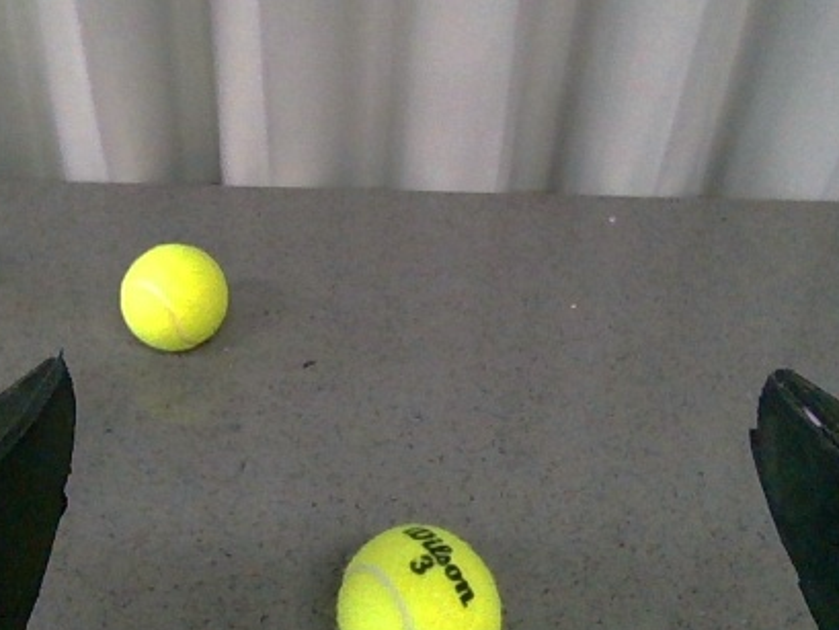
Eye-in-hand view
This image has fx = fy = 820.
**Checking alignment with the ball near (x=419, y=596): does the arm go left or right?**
right

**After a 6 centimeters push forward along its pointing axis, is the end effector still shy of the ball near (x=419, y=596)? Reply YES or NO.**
YES

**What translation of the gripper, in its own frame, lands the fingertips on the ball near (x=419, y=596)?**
2.5 centimeters to the right / 22.6 centimeters down / 12.5 centimeters forward

